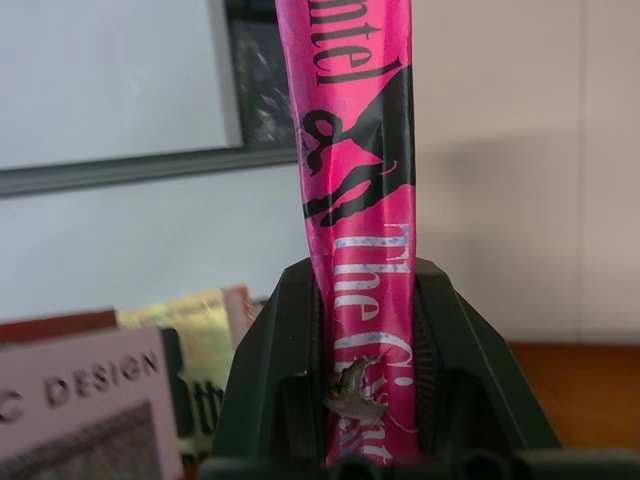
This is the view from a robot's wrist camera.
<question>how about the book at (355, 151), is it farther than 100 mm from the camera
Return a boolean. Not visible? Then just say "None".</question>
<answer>False.</answer>
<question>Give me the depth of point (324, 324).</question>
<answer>74 mm.</answer>
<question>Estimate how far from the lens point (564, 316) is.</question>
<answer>283 mm.</answer>
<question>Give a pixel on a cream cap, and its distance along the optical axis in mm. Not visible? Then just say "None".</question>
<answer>None</answer>
